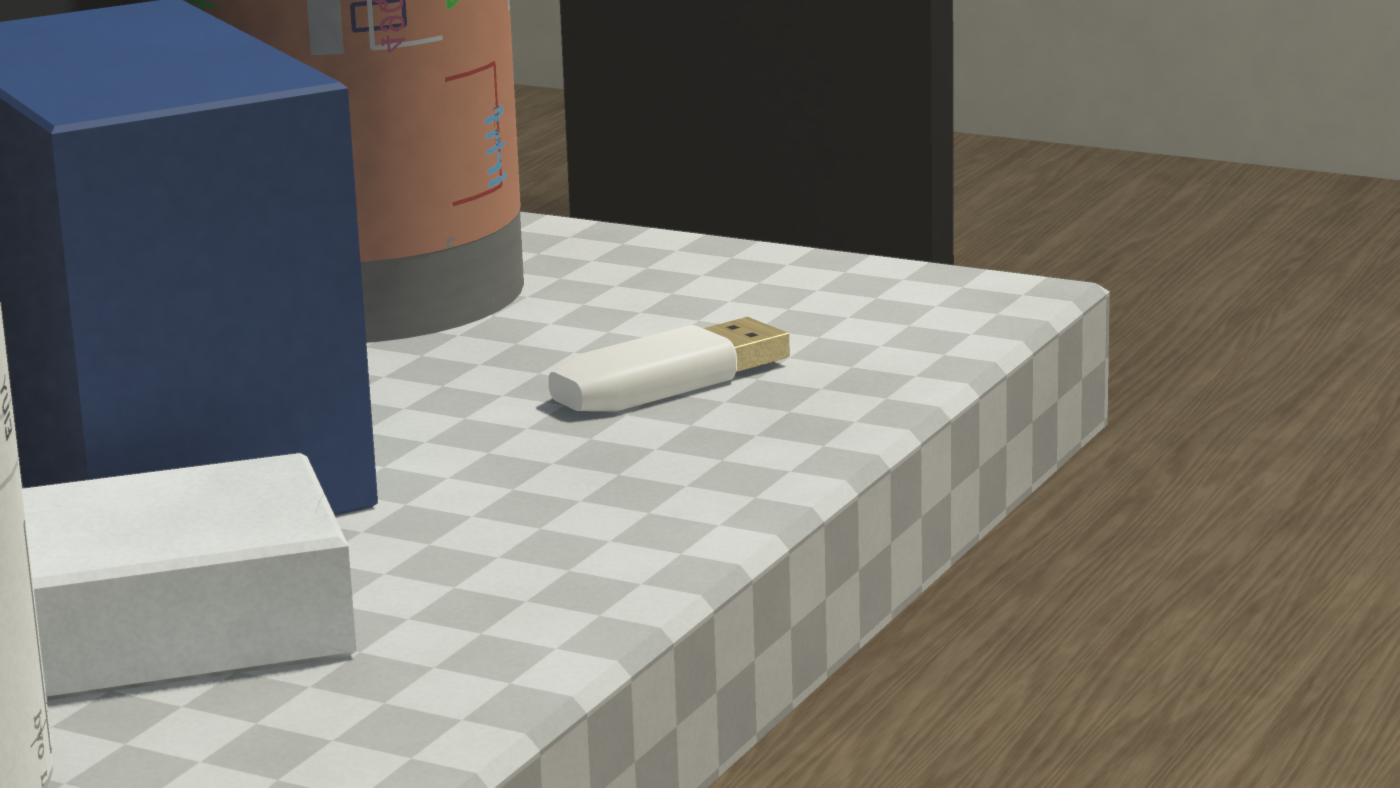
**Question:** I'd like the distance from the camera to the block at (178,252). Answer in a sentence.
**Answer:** Looking through the camera, the block at (178,252) is about 42.6cm away.

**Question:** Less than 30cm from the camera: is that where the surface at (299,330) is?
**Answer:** No

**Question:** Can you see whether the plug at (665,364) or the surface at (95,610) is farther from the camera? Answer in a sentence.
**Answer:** Of the plug at (665,364) and the surface at (95,610), the one sitting further away is the plug at (665,364).

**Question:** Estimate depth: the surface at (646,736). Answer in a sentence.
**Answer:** Looking through the camera, the surface at (646,736) is about 40.6cm away.

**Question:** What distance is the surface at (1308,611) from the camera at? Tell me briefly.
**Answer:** The surface at (1308,611) appears at a camera distance of 237.7cm.

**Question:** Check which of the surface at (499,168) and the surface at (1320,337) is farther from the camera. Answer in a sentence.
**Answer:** Between the surface at (499,168) and the surface at (1320,337), the object deeper in the scene is the surface at (1320,337).

